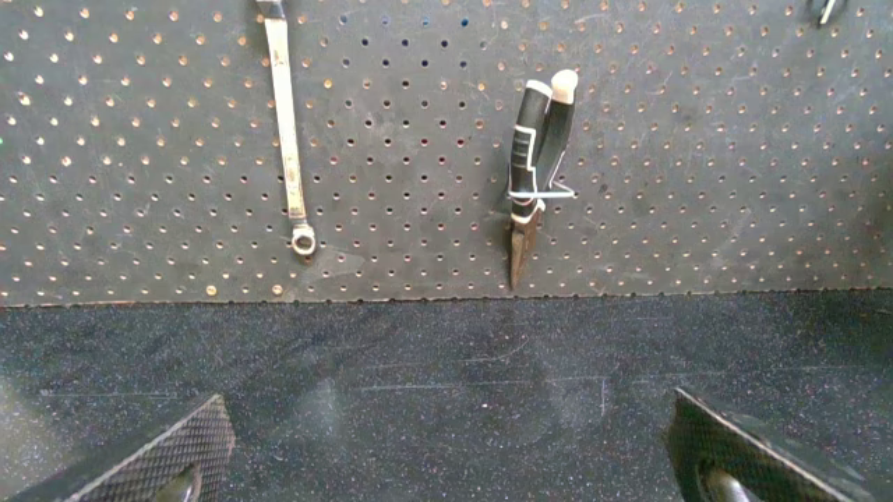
Prompt: How should the jaws travel relative to themselves to get to the wrench seen at [286, 127]? A rough figure will do. Reply in plain English.
Response: 0.12 metres to the left, 0.01 metres up and 0.24 metres forward, gripper frame.

